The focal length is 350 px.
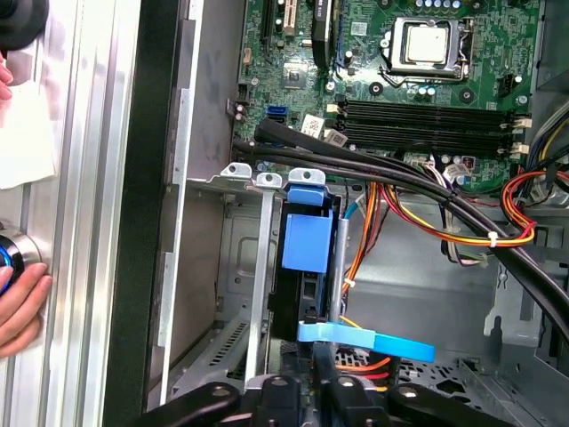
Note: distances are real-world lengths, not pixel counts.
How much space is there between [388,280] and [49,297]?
0.335 metres

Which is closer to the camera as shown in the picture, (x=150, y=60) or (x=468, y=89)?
(x=150, y=60)

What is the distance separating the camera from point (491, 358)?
12.05 inches

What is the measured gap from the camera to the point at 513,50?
29.1cm

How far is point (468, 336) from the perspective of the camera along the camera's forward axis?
0.309 meters

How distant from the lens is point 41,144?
349mm

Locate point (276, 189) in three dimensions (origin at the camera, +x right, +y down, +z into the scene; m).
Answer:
(-0.004, -0.014, 0.172)

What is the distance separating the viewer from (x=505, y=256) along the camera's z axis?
0.713ft

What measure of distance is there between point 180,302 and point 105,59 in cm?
26.6

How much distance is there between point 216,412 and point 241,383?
0.382ft

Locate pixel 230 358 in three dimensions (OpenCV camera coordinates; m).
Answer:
(-0.036, 0.093, 0.232)

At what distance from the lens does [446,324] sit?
1.022 ft

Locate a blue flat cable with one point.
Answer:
[373, 340]

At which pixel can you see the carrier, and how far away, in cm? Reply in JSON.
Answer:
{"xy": [307, 243], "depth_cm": 16.6}

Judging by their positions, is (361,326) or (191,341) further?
(361,326)

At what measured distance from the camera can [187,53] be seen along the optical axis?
0.162 metres

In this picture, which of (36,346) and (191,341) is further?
(36,346)

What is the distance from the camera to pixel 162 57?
0.515 ft

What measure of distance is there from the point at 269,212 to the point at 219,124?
13.6cm
